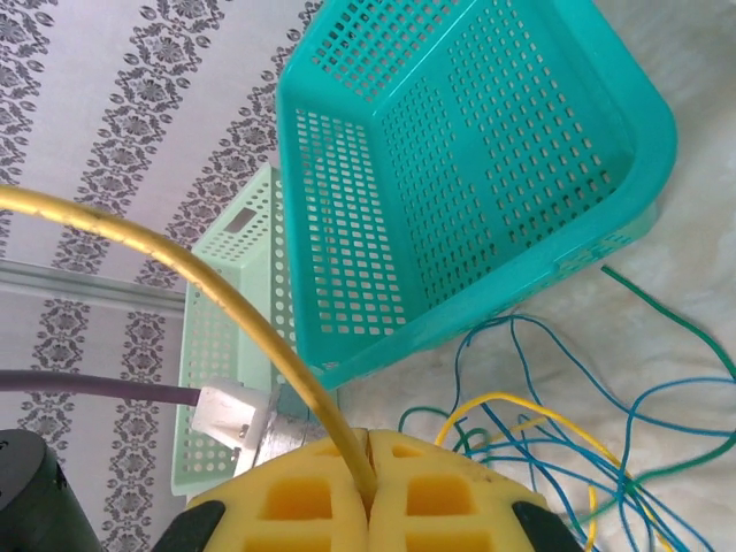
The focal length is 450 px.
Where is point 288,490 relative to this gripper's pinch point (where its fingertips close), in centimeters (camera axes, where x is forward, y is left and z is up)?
(-2.2, 1.3, 0.2)

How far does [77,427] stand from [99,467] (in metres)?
0.074

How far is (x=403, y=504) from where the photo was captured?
2.51 inches

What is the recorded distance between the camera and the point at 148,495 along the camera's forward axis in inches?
29.13

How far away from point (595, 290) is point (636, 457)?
9.7 centimetres

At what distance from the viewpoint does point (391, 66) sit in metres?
0.459

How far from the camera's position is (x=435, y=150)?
413 mm

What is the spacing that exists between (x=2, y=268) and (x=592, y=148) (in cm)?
87.3

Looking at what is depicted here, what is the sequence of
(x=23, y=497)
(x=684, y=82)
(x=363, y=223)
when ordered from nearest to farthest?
(x=23, y=497)
(x=684, y=82)
(x=363, y=223)

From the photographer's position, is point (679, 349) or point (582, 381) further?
point (582, 381)

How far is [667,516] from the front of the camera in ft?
0.743

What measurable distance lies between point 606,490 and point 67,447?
0.767m

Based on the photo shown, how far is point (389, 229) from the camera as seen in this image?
1.408ft

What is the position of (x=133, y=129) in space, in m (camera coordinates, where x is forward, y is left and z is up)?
(0.564, 0.294, 0.190)

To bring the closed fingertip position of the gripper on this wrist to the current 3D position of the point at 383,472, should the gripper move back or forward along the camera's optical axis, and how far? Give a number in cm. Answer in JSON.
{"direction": "back", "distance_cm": 2.1}

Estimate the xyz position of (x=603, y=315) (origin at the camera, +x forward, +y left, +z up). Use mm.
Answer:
(272, -142, -21)

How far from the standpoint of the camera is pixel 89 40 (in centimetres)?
46.4

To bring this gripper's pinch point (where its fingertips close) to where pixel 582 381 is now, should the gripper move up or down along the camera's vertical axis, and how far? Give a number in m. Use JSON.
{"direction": "down", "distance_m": 0.026}

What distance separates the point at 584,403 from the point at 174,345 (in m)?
0.804

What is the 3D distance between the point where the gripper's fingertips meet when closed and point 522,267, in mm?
133

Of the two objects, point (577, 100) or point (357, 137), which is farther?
point (357, 137)

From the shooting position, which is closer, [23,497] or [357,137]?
[23,497]

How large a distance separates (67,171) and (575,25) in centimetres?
64.5

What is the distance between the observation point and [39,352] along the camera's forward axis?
737 millimetres

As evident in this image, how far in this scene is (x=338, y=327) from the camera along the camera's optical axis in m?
0.349

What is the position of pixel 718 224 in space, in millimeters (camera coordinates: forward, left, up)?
(235, -184, 29)

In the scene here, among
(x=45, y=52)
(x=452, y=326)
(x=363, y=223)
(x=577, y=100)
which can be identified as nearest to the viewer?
(x=452, y=326)
